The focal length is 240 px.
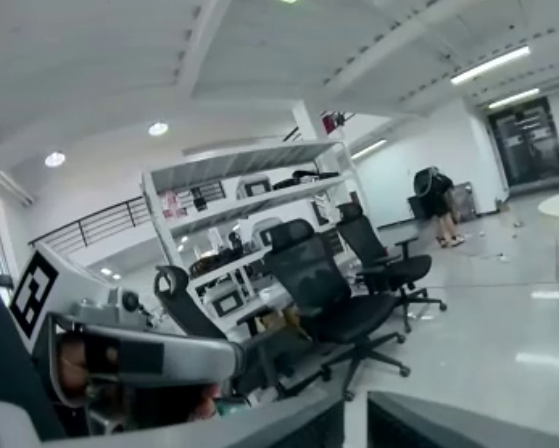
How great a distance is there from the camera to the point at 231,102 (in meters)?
2.70

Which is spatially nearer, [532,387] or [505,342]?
[532,387]

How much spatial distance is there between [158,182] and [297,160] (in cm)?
152.5

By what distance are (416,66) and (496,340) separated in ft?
12.86

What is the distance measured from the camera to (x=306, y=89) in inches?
125.90

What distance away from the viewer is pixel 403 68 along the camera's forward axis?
3139 mm

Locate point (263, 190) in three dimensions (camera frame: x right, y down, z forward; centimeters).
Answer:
(-14.6, -29.4, 226.0)

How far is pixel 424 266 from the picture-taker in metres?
1.68

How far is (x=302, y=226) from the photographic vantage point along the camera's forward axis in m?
1.82

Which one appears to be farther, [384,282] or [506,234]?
[506,234]

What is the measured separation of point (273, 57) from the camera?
8.253 ft

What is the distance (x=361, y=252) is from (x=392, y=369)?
0.99m

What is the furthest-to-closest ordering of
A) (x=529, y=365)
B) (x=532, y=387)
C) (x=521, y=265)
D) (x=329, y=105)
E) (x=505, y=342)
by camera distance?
(x=329, y=105) → (x=521, y=265) → (x=505, y=342) → (x=529, y=365) → (x=532, y=387)

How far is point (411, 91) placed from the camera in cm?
396.3

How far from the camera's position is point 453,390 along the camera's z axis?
834 millimetres

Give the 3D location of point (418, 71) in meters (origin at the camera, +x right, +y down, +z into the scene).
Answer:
(1.991, -2.565, 3.264)

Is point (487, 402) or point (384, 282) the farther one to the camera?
point (384, 282)

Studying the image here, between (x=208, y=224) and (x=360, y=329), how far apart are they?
1.61 meters

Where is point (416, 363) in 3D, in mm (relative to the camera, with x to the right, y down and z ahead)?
(831, 880, 1192)

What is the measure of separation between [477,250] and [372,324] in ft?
8.15

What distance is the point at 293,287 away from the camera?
5.140 feet

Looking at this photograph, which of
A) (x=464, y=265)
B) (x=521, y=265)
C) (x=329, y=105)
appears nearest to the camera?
(x=521, y=265)

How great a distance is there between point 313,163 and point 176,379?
3287 millimetres
